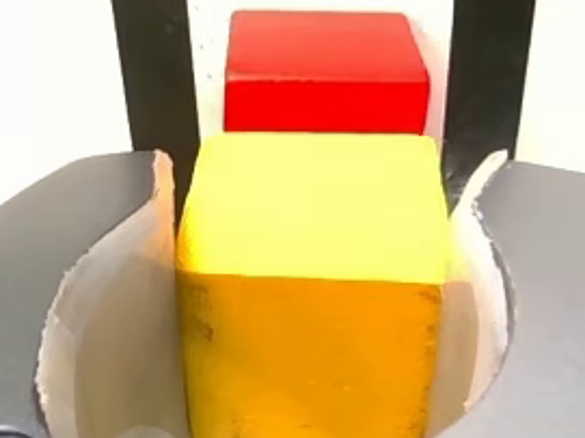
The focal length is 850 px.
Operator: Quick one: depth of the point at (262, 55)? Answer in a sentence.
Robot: As far as I can tell, the point at (262, 55) is 17.7 cm from the camera.
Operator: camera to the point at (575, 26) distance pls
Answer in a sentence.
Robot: Seen from the camera, the point at (575, 26) lies at a depth of 20.5 cm.
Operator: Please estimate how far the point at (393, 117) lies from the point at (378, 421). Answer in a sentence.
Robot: From the point at (393, 117) to the point at (378, 421) it is 7.0 cm.
